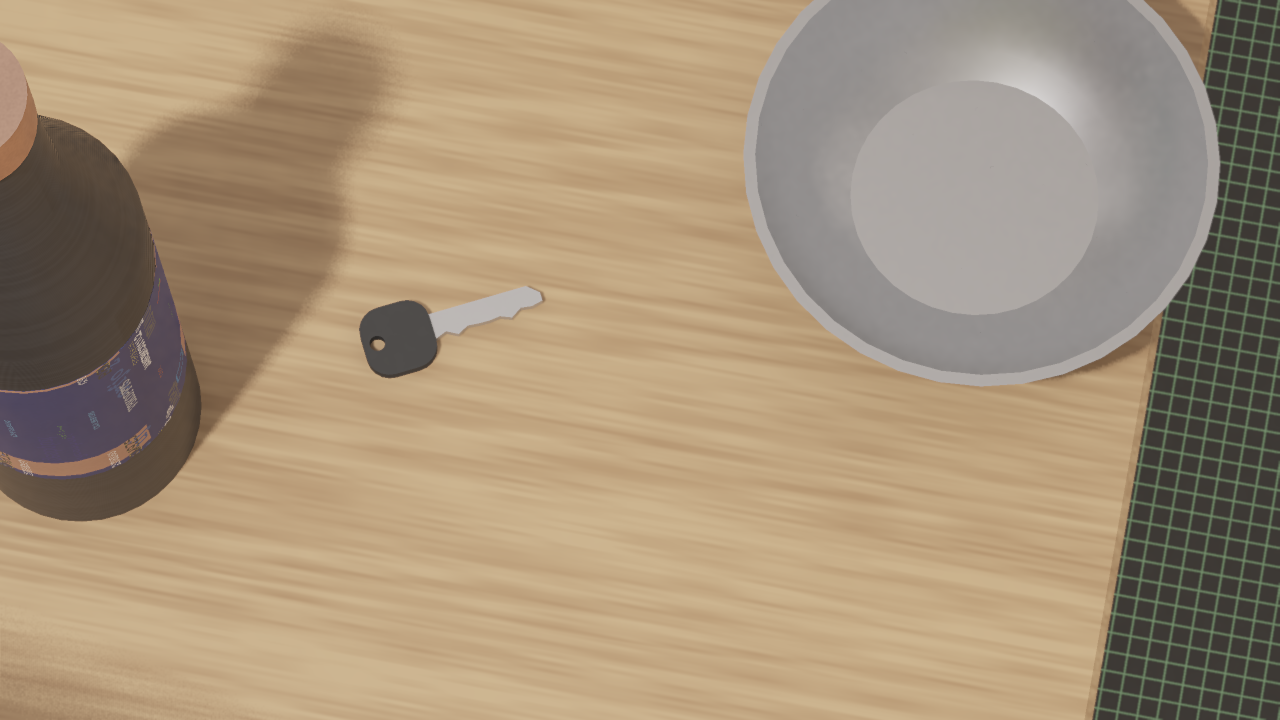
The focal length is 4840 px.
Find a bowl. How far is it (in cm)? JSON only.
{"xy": [981, 178], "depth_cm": 125.0}
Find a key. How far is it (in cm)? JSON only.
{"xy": [424, 329], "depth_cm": 124.0}
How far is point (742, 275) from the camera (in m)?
1.247
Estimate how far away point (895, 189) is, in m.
1.249
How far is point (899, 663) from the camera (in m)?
1.217
